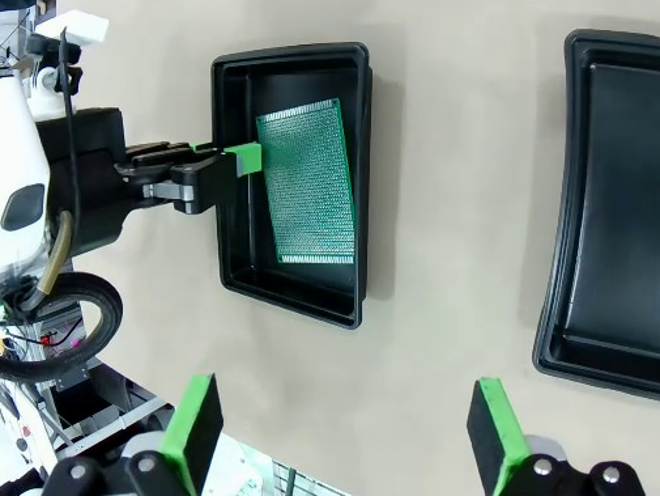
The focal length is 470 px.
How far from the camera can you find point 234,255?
0.39m

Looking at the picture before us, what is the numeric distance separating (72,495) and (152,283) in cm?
45.4

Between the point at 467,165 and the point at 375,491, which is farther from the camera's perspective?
the point at 375,491

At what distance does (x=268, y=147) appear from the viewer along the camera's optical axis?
36.2cm

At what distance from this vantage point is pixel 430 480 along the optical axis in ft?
1.15

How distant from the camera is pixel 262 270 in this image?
0.40 m

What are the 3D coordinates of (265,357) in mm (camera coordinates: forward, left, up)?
(426, 60, -102)

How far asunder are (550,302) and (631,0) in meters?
0.18

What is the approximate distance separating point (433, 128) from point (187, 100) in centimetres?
23.9

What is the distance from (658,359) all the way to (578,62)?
0.18m

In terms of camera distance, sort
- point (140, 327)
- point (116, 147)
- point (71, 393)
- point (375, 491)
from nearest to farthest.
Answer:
point (116, 147) < point (375, 491) < point (140, 327) < point (71, 393)

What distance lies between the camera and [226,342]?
453 mm

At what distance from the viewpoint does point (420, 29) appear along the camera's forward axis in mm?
272

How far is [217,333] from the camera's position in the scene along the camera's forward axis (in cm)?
45.9

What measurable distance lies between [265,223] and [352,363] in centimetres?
13.4

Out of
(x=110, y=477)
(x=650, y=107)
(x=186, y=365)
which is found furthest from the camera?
(x=186, y=365)

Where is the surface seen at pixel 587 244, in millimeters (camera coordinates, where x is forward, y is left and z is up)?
(244, -150, 3)

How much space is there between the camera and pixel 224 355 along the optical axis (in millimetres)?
462

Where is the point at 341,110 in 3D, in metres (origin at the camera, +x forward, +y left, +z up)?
(0.319, -0.008, 0.096)

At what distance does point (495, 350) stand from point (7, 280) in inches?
12.08

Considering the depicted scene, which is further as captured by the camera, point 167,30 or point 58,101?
point 167,30

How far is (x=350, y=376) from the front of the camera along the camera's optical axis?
14.67 inches

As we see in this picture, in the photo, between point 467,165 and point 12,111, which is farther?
point 467,165
